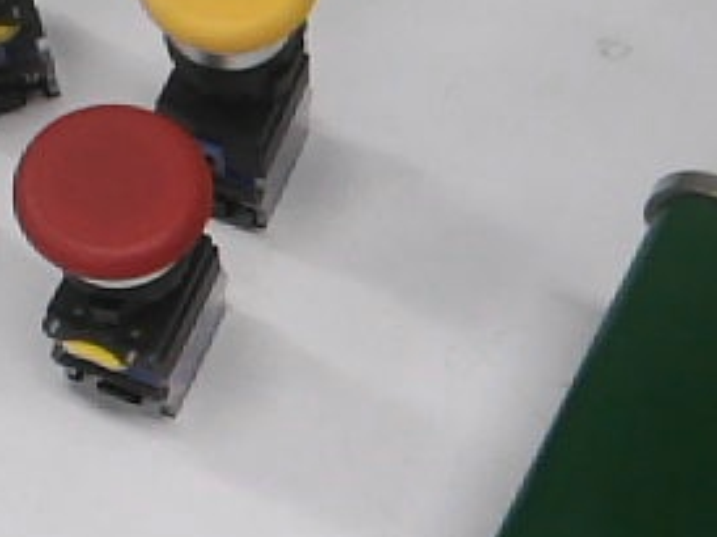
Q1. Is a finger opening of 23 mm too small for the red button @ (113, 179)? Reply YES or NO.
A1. YES

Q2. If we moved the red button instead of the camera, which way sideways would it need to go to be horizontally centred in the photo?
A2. Right

